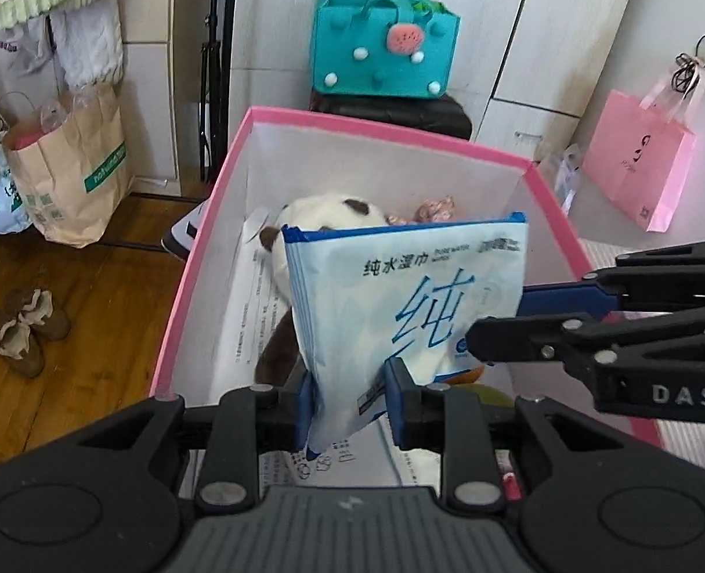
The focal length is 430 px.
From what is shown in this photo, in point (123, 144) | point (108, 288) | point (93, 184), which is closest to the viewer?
point (93, 184)

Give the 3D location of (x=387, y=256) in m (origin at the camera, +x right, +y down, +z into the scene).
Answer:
(0.011, -0.010, 0.140)

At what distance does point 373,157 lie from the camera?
0.28 metres

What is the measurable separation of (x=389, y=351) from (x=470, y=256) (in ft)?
0.16

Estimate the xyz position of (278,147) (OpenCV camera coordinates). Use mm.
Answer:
(-49, -93, 277)

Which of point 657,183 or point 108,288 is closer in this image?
point 657,183

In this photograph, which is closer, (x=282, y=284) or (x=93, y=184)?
(x=282, y=284)

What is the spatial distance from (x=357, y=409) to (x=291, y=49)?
38.43 inches

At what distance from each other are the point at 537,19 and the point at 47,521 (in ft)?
4.06

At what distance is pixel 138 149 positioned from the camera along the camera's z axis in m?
1.14

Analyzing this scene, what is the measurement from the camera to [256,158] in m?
0.28

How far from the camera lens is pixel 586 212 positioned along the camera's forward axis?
3.759 feet

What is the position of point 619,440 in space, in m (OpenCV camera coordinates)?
(0.054, 0.032, 0.072)

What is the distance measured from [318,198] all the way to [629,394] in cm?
22.0

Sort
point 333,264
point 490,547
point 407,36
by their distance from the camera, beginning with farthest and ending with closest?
point 407,36, point 333,264, point 490,547

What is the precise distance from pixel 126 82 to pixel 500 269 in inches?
46.57

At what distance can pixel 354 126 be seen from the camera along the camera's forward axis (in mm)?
269

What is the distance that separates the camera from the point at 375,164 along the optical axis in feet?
0.95

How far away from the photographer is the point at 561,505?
55 mm

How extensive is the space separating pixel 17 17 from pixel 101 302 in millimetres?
746

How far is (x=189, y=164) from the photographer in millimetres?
1267

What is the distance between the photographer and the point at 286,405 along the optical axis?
11.1cm

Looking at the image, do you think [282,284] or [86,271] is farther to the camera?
[86,271]
